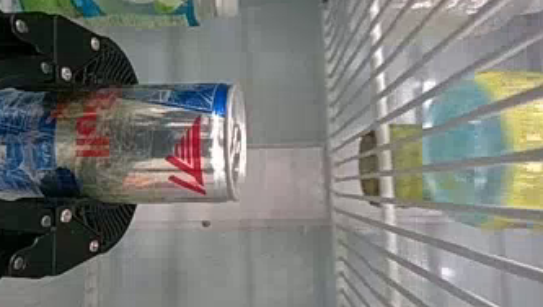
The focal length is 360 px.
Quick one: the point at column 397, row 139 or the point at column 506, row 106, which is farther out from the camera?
point at column 397, row 139

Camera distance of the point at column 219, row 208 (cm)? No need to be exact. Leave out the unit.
42

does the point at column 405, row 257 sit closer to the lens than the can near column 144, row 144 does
No

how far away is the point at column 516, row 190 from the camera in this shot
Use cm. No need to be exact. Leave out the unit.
13

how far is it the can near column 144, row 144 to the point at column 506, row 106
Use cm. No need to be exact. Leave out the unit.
12

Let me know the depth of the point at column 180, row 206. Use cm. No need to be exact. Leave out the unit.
41

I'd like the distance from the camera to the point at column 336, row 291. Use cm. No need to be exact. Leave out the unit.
39

